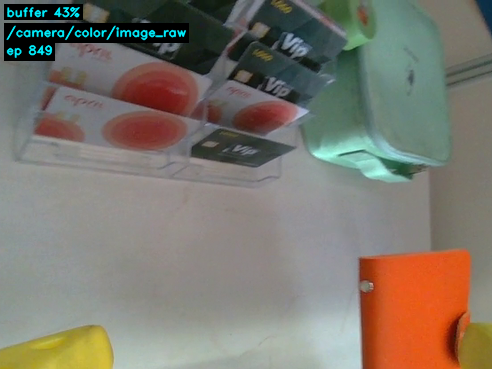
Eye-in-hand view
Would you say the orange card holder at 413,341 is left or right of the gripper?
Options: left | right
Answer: right
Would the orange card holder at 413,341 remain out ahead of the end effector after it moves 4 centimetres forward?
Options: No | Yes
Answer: Yes
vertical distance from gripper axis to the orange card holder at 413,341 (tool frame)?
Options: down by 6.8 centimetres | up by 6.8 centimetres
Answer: down by 6.8 centimetres
